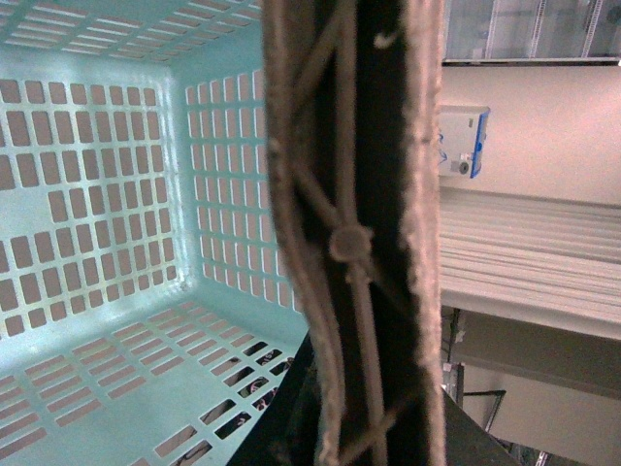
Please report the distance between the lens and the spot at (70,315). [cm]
29.4 cm
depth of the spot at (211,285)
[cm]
35.2 cm
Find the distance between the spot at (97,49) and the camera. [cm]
25.9 cm
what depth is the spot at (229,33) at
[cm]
25.9 cm
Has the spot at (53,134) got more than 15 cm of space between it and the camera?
yes
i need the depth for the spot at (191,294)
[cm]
36.2 cm
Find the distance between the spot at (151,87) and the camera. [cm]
30.6 cm
